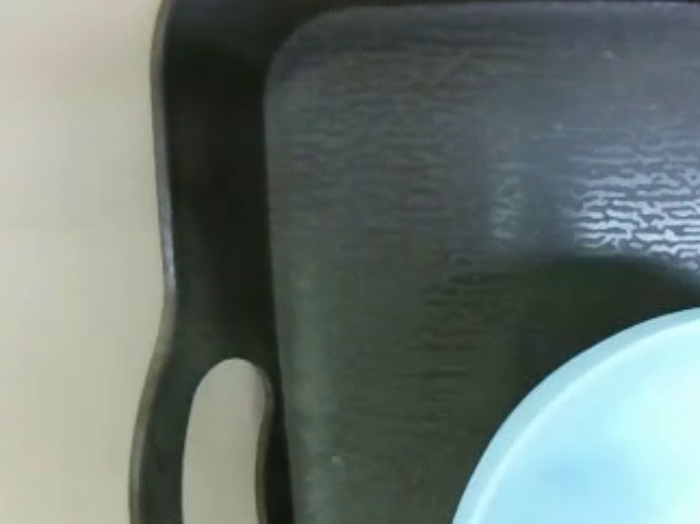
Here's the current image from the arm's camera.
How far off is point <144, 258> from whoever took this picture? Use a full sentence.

The depth of point <144, 258> is 18.9cm.

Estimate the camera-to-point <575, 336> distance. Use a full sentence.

The distance between the lens and point <575, 336> is 19.0cm.

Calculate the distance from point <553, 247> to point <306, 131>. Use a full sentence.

A string stretched from point <553, 247> to point <306, 131> would measure 6.5cm.

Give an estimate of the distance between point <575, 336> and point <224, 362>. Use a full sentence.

As the crow flies, point <575, 336> to point <224, 362> is 8.8cm.

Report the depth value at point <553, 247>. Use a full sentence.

The camera sees point <553, 247> at a depth of 18.6cm.

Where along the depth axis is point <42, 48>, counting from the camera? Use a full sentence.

Point <42, 48> lies at roughly 18.1cm from the camera.

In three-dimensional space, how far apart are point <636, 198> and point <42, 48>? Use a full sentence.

Between point <636, 198> and point <42, 48>, the distance is 15.0cm.

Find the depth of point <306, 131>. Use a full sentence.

The range from the camera to point <306, 131> is 18.3cm.

